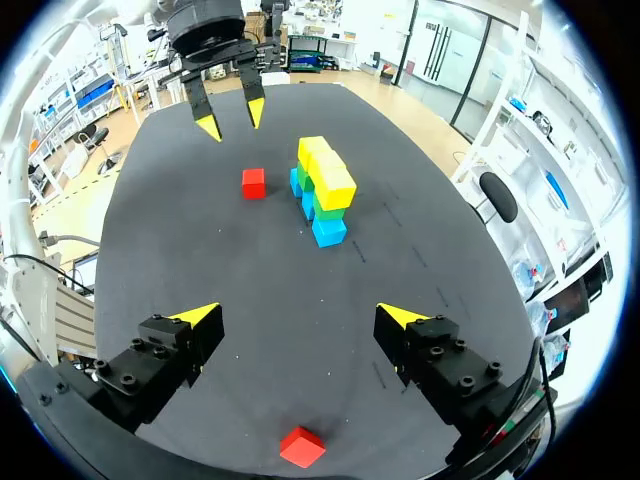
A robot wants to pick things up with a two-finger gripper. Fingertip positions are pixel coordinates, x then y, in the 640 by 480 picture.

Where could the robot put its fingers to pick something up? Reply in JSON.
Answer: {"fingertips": [[237, 188], [272, 186]]}

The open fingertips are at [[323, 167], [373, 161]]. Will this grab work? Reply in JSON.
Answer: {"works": false, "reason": "finger_hits_object"}

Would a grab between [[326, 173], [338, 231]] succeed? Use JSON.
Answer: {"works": false, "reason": "finger_hits_object"}

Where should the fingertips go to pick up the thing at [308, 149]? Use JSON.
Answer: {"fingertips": [[281, 168], [350, 173]]}

